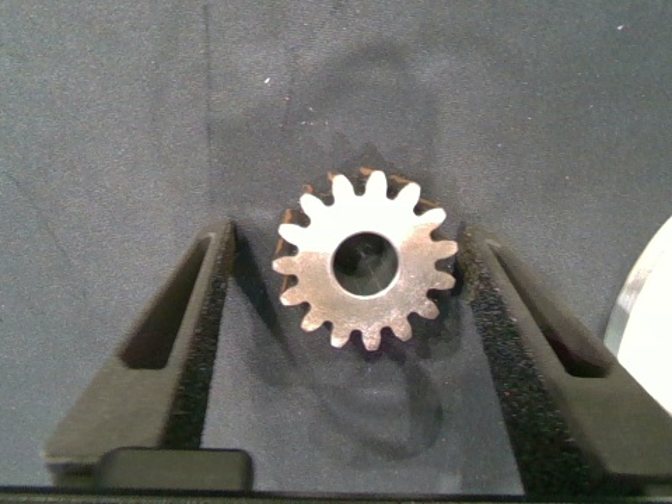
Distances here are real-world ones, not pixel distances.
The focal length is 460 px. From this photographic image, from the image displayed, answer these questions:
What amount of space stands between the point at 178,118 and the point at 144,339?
2.50 inches

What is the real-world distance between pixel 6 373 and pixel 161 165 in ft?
0.264

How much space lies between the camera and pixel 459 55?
0.119m

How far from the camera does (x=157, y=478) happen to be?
59mm

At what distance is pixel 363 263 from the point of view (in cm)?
12.5

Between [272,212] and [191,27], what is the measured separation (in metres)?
0.051

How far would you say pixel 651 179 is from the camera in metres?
0.131

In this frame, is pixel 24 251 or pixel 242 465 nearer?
pixel 242 465

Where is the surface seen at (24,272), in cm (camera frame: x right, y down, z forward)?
(-8.9, 0.6, 12.4)

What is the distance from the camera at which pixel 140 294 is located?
0.128 metres

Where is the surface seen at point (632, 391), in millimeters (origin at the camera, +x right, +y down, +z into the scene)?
(49, 23, 77)

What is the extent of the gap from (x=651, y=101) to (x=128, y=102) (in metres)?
0.139

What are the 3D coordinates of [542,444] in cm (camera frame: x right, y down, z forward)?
(3.5, 3.3, 8.0)

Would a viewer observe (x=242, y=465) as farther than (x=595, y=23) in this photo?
No

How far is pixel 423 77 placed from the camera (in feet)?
0.393

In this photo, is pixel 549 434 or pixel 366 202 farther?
pixel 366 202

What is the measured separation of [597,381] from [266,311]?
8.3 cm

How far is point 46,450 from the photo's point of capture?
0.201 ft

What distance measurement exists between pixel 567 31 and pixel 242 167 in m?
0.091

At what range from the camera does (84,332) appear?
129mm

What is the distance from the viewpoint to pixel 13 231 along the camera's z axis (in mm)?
121
